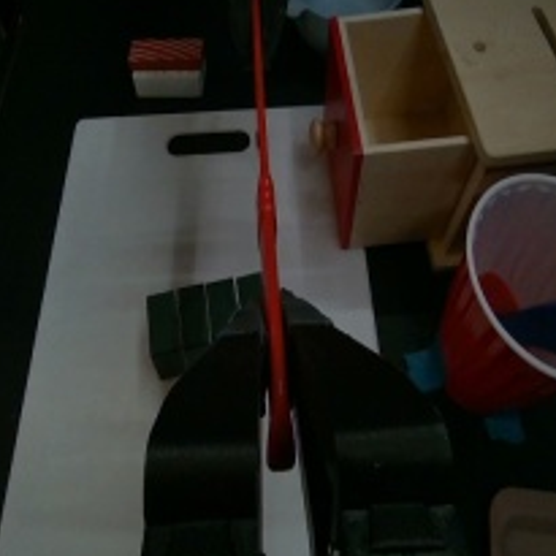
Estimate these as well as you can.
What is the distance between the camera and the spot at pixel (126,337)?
Somewhere near 13.5 inches.
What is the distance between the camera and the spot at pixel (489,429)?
Somewhere near 12.7 inches.
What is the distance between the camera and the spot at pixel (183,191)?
Somewhere near 15.9 inches.
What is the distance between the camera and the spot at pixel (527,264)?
Somewhere near 10.8 inches.
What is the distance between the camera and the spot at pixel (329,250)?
Somewhere near 15.0 inches.
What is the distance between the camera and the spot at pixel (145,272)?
Somewhere near 14.5 inches.
